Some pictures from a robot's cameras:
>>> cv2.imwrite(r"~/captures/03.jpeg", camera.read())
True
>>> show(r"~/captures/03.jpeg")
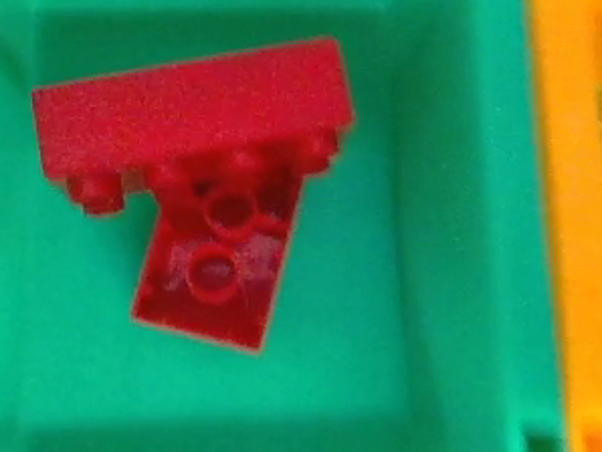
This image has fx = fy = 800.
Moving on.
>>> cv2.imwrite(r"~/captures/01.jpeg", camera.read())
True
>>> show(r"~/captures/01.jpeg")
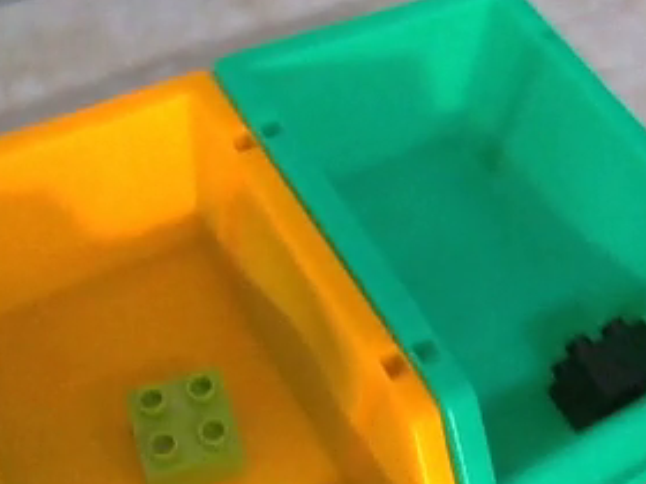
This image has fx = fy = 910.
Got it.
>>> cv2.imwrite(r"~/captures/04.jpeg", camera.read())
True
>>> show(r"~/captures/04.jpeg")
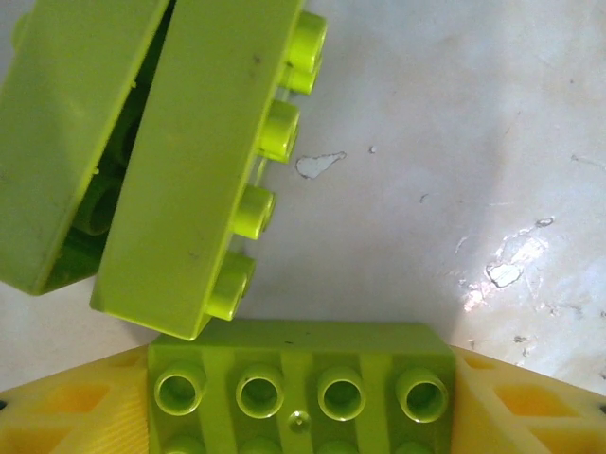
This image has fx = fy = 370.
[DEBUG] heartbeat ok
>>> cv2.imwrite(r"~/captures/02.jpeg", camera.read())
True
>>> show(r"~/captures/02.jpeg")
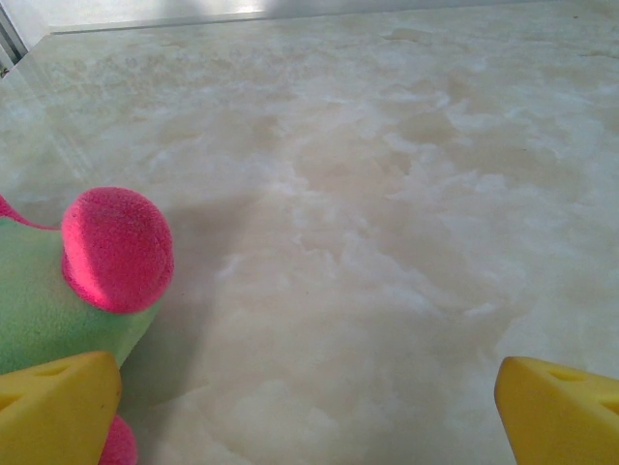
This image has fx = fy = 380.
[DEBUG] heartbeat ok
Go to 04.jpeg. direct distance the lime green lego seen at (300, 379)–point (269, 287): 2.6cm
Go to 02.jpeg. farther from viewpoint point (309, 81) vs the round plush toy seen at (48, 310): point (309, 81)
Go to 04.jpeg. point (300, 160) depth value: 9.1cm
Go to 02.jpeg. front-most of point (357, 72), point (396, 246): point (396, 246)
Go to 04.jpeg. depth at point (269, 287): 9.4cm
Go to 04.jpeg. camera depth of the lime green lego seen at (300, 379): 7.5cm
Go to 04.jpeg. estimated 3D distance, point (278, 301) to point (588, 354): 8.0cm
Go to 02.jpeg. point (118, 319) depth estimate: 13.3cm
